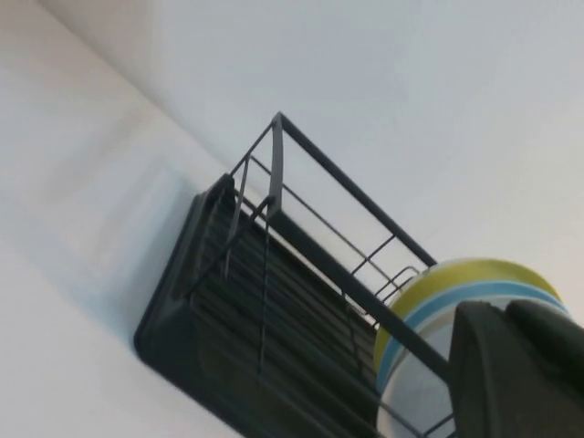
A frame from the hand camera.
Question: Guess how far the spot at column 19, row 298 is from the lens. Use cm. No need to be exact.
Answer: approx. 35 cm

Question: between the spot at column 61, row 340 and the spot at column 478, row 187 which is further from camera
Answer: the spot at column 478, row 187

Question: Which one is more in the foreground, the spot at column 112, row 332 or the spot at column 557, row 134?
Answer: the spot at column 112, row 332

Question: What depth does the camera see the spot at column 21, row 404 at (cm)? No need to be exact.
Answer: approx. 30 cm

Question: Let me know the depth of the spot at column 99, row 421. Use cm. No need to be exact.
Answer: approx. 32 cm

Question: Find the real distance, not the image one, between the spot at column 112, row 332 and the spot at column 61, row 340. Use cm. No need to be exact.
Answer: approx. 4 cm

